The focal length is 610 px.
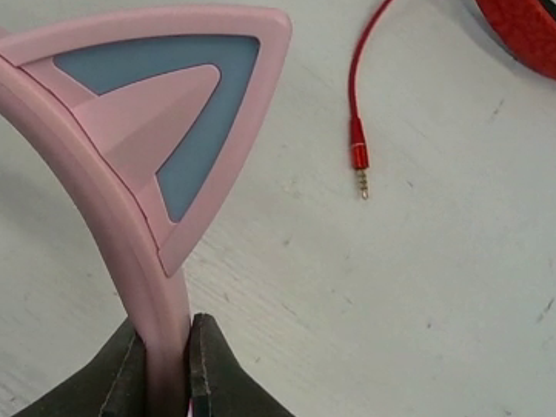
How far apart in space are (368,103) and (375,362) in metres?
0.12

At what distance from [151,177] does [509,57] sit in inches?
10.45

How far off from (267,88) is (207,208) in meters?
0.02

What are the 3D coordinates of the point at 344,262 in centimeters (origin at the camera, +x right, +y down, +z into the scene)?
(3.0, 2.6, 28.9)

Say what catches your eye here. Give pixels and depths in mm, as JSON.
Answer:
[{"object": "cat ear", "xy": [187, 102], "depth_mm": 108}, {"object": "pink headband", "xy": [59, 139], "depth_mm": 104}]

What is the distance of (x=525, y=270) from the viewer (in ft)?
1.04

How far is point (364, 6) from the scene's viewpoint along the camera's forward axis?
1.000ft

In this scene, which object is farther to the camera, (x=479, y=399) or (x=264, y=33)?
(x=479, y=399)

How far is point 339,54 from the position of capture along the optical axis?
29.8 cm

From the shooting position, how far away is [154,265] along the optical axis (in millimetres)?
115

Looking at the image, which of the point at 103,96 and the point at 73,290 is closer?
the point at 103,96

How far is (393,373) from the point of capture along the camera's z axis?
291 millimetres

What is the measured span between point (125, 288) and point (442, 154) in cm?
22.6

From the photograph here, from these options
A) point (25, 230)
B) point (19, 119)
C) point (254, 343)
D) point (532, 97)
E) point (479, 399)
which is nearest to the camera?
point (19, 119)

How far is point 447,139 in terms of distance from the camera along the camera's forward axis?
312 mm

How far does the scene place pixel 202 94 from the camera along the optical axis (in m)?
0.11

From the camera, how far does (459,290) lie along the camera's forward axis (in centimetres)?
30.6

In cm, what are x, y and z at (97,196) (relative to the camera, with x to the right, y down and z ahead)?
(-3.3, -0.2, 10.8)
